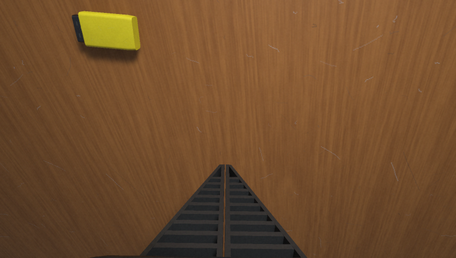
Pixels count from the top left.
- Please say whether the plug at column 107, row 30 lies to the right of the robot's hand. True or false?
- false
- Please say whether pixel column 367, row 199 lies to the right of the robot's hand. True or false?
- true
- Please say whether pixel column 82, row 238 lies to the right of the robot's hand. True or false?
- false
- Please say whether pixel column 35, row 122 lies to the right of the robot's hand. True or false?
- false
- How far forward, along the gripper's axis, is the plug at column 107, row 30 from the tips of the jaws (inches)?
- About 2.0 in, forward only.
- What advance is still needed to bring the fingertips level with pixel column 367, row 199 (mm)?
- 67 mm ahead.
